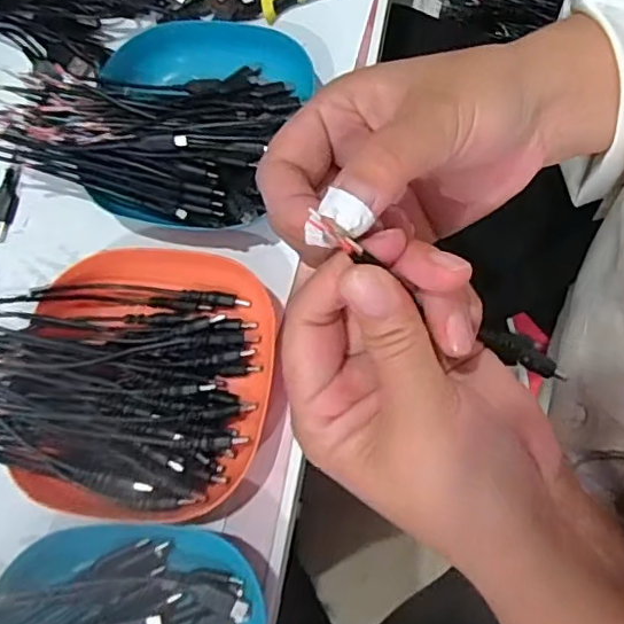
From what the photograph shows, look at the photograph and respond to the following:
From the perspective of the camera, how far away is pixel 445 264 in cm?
20.9

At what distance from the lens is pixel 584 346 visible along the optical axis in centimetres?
30.9

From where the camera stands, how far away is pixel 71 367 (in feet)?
1.261

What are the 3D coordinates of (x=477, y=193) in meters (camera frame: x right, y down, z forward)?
(0.068, -0.048, 0.252)

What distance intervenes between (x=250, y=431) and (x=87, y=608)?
0.108m

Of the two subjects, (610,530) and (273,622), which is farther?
(273,622)

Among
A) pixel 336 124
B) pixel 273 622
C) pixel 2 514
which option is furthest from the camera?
pixel 2 514

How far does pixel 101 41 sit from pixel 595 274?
1.209 feet

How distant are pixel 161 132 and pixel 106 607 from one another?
0.249 metres

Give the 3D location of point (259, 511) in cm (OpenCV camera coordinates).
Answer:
(-2.5, 10.7, 39.6)

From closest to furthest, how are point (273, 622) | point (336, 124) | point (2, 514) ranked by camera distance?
point (336, 124)
point (273, 622)
point (2, 514)

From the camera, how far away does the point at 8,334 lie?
38.6 centimetres

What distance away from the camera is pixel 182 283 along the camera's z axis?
0.402 meters

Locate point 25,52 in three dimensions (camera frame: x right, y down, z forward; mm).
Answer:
(-195, -181, 453)

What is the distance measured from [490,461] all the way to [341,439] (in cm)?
5.0

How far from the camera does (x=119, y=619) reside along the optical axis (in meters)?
0.370

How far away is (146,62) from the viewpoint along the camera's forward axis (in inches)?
16.58

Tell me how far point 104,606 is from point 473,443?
9.45 inches

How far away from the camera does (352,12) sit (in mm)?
425

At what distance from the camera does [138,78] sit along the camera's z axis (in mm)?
424

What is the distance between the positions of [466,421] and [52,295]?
269mm

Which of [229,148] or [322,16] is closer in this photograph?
[229,148]

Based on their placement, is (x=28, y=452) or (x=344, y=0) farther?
(x=344, y=0)
